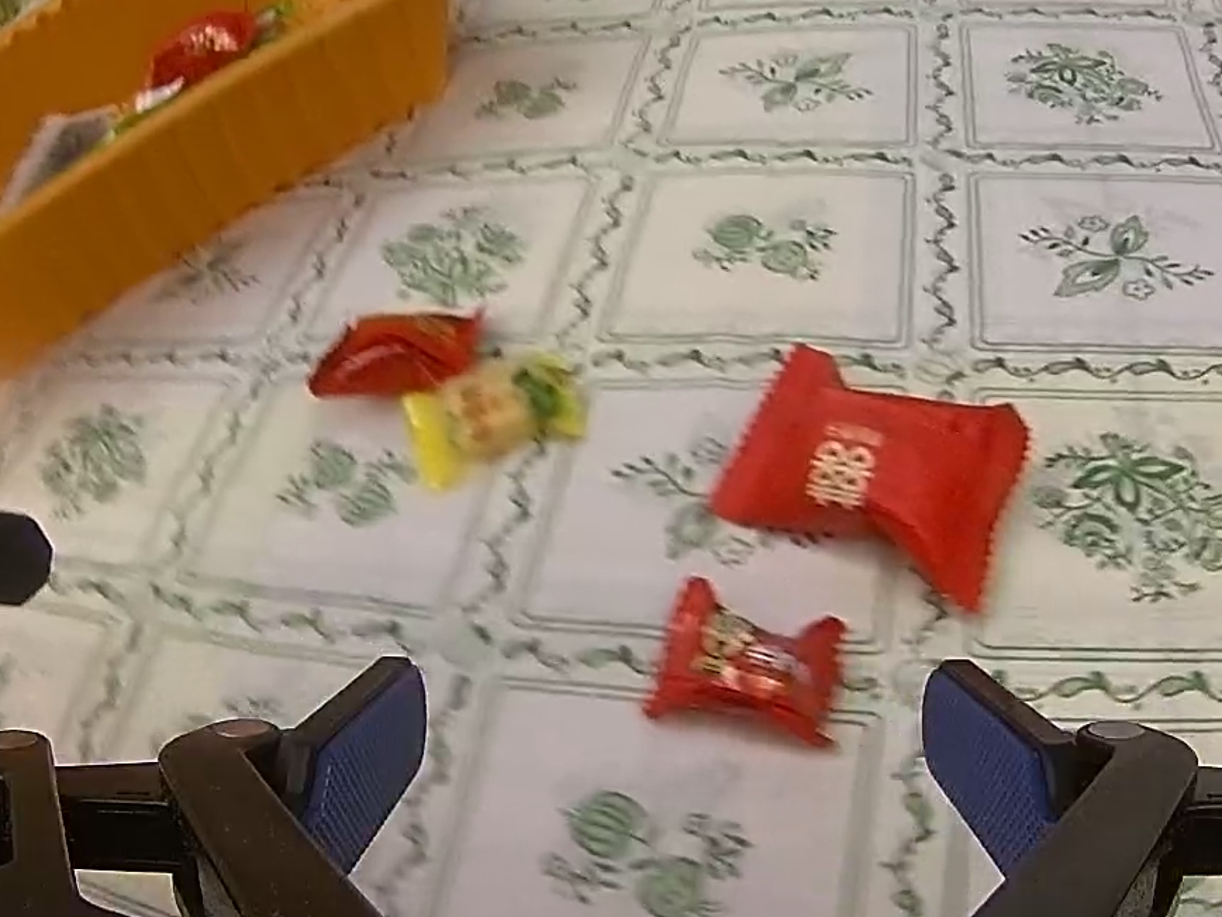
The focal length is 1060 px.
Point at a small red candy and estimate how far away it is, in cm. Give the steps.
Pixel: (749, 665)
Opposite edges: (661, 645), (840, 677)
Size in pixels = √((840 - 661)² + (677 - 645)²) = 182 px
Actual size ≈ 3.7 cm
Depth = focal length × actual size / size in pixels = 1060 × 3.7 / 182 = 21.5 cm
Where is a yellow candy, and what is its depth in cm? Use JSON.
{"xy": [494, 417], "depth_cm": 26.3}
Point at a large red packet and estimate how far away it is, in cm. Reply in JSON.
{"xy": [867, 466], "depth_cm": 21.7}
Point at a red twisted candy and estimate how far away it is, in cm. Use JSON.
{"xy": [394, 352], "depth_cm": 27.7}
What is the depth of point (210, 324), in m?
0.330
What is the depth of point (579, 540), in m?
0.248
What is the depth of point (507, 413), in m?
0.264
